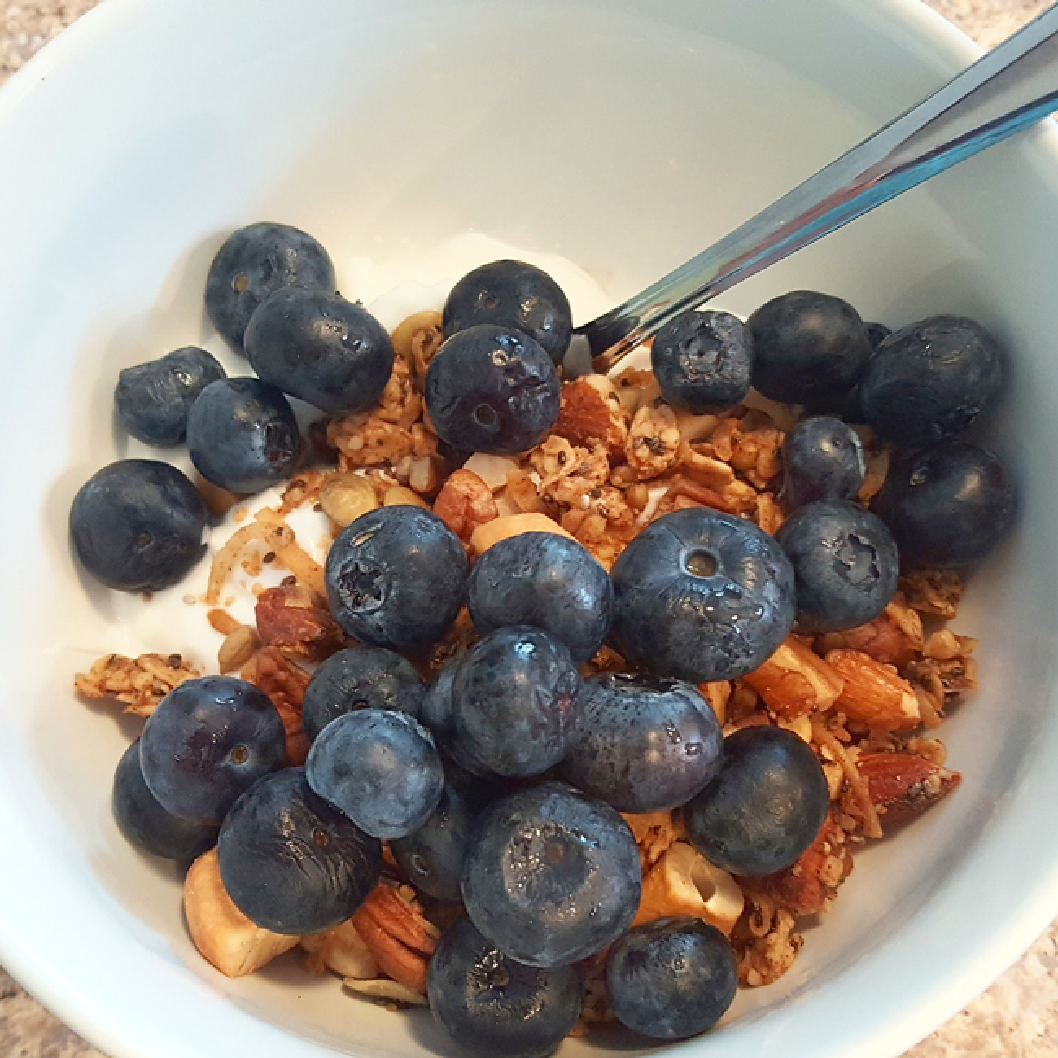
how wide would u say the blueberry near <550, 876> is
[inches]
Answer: 0.7 inches
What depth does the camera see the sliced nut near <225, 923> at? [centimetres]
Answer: 13.7 centimetres
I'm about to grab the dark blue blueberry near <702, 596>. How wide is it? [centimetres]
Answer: 1.8 centimetres
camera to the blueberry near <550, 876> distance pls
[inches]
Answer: 4.9 inches
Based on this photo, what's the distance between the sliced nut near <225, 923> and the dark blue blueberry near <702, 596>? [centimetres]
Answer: 5.8 centimetres
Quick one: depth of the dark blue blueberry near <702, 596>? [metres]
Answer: 0.135 metres
